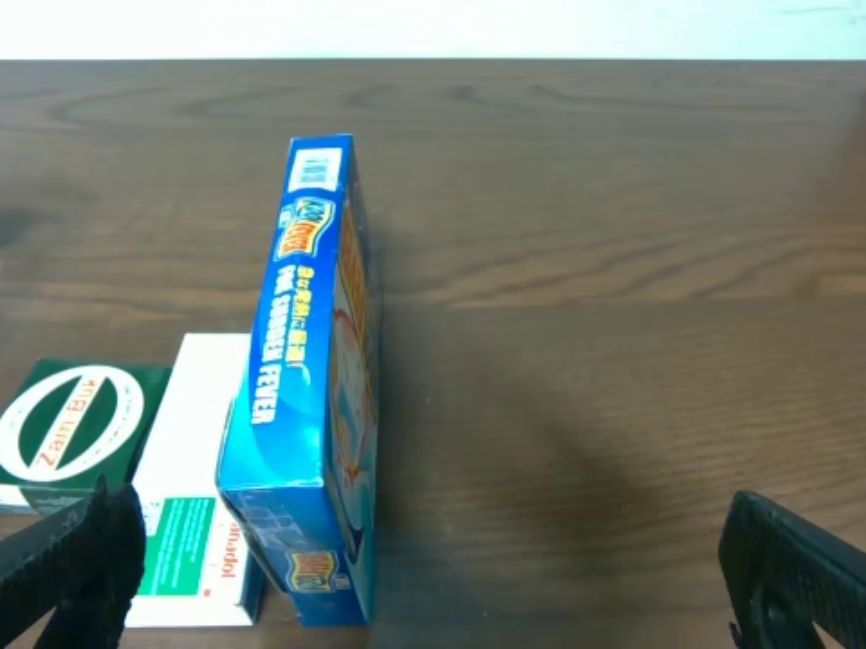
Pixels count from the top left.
Please state the horizontal and vertical adjustment that aligns the gripper's axis with the barcode at (314, 173). Use millimetres. No need to be exact.
=> left: 47; up: 29
Which way is the small green Zam-Buk box at (65, 440) from the fingertips, left or right, and how far, in millimetres? No need to be exact.
=> left: 145
Could you work out how far sideways the hand must move to line up with the blue box at (298, 458), in millimetres? No need to be exact.
=> left: 32
How far is the barcode at (314, 173) in front of your fingers, counting only the direction they point, in millimetres? No need to be exact. Digits only.
=> 160
The blue box at (298, 458): how far in front of the fingers, along the direction the hand points, in millimetres? No need to be exact. Digits only.
=> 44
